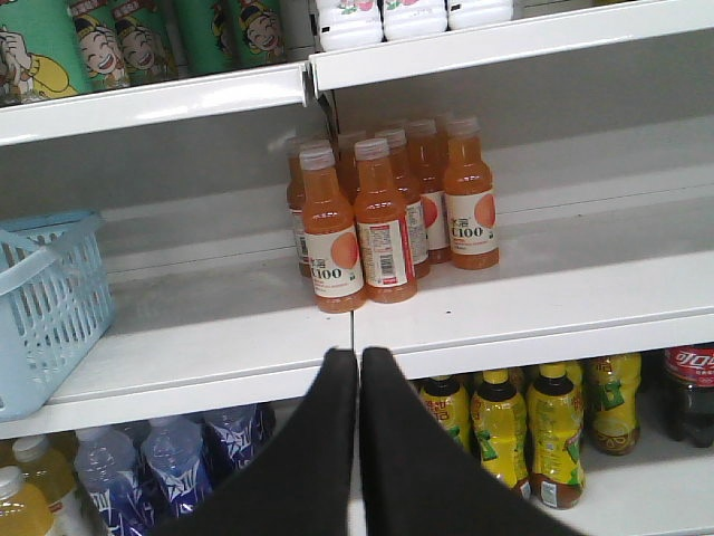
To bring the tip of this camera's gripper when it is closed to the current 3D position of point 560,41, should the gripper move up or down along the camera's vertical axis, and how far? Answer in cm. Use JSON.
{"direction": "up", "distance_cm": 20.5}

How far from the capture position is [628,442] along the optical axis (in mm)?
768

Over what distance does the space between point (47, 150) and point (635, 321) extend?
2.722 ft

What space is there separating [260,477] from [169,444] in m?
0.691

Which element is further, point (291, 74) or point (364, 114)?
point (364, 114)

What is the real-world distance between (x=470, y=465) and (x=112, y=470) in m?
0.736

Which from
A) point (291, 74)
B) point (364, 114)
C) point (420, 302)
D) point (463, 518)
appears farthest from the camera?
point (364, 114)

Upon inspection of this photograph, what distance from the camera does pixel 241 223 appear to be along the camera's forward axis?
881 millimetres

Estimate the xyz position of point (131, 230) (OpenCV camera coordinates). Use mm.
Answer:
(-359, -34, 886)

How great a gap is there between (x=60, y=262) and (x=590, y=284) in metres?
0.601

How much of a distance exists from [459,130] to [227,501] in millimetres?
666

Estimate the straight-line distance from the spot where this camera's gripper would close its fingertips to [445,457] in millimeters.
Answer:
46

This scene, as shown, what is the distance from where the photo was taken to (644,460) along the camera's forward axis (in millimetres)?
766

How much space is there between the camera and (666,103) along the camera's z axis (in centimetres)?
82.2

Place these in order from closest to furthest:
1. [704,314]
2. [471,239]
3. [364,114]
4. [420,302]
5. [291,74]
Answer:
1. [291,74]
2. [704,314]
3. [420,302]
4. [471,239]
5. [364,114]

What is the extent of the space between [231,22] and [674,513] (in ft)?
2.727

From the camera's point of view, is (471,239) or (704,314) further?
(471,239)

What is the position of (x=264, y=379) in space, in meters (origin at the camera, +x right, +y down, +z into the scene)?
(-0.095, 0.132, 0.576)

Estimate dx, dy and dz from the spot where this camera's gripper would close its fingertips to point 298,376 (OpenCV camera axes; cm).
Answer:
(-6.0, 10.0, 45.7)

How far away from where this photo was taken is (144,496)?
0.733 m

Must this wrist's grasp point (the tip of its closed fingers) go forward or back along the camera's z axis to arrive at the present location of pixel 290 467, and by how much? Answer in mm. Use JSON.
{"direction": "back", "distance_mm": 47}

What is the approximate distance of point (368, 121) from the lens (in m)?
0.846

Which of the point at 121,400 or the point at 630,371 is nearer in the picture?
the point at 121,400

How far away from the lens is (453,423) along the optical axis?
70.4 centimetres

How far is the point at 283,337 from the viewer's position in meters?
0.641

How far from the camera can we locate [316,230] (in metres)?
0.644

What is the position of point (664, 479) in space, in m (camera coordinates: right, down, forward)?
(0.406, 0.300, 0.732)
